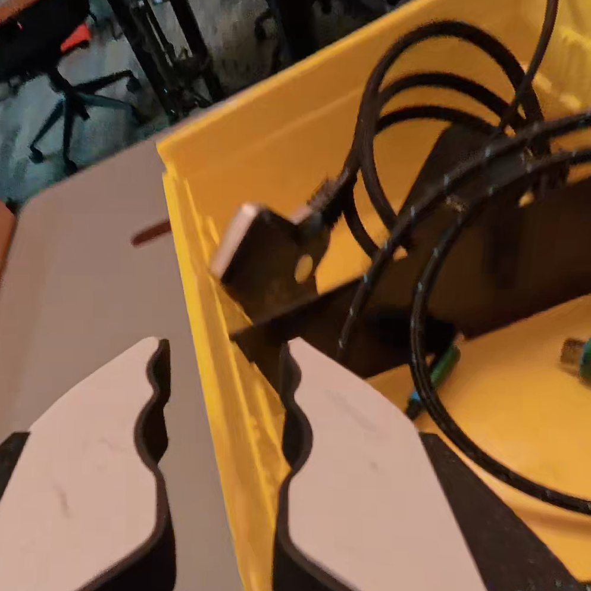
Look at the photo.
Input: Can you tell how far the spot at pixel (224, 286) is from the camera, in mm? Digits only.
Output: 234
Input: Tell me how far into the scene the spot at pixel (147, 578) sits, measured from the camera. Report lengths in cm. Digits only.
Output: 6.1
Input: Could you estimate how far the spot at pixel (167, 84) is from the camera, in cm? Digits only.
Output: 151.7
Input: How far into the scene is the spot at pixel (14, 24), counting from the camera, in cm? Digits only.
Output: 144.8
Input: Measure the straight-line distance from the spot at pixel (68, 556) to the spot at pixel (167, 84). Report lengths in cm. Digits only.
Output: 163.0
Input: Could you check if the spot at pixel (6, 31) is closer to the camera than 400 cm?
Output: yes
